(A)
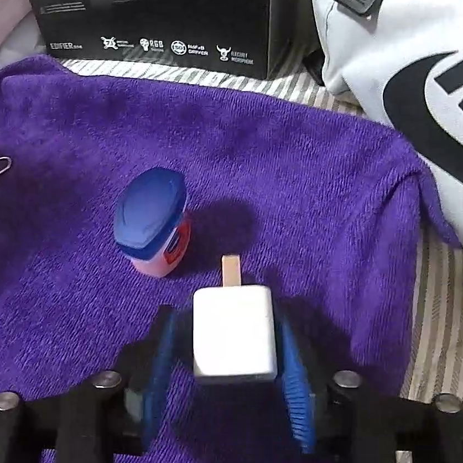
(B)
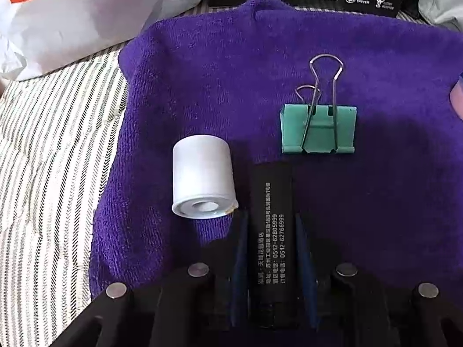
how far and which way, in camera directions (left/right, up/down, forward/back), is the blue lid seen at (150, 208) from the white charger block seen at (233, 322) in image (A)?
Left by 3 cm, up by 4 cm and forward by 1 cm
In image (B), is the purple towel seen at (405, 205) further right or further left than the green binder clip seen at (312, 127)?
Right
